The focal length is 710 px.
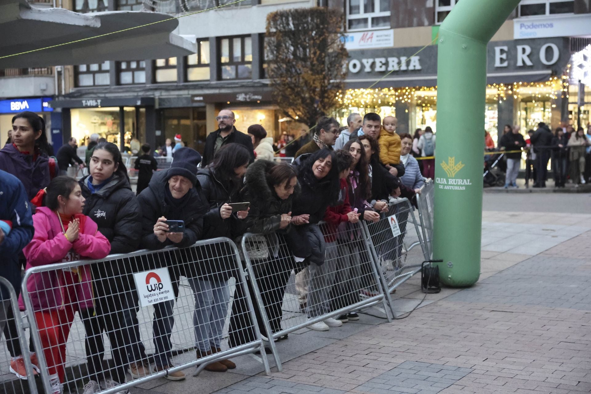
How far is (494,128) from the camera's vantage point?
26047mm

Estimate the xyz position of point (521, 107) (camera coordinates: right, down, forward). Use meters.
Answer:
(8.11, -3.21, 25.59)

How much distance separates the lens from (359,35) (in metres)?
28.1

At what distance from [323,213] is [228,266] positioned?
1.32 metres

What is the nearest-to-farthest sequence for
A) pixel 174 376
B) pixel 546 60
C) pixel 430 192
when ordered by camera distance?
pixel 174 376 < pixel 430 192 < pixel 546 60

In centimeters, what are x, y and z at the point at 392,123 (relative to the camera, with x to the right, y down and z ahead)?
(121, -91, 884)

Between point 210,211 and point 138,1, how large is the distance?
3138 cm

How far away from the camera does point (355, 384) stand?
5070 mm

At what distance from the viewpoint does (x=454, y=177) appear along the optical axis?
8.10 m

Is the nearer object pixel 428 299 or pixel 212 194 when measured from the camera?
pixel 212 194

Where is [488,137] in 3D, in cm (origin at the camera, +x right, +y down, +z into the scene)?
(670, -208, 2478)

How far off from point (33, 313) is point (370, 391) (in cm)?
229

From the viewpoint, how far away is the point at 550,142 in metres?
21.6

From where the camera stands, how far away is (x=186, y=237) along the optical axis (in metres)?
4.89

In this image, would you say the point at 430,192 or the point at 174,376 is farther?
the point at 430,192

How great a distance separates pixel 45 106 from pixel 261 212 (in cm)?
3525

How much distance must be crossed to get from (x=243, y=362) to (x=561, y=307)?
11.5ft

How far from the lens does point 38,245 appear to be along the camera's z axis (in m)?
4.33

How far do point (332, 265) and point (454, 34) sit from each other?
3217 mm

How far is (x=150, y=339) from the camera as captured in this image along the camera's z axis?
4742mm

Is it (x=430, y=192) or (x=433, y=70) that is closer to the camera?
(x=430, y=192)

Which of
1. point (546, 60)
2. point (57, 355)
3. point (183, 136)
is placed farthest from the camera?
point (183, 136)

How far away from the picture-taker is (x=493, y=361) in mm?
5551
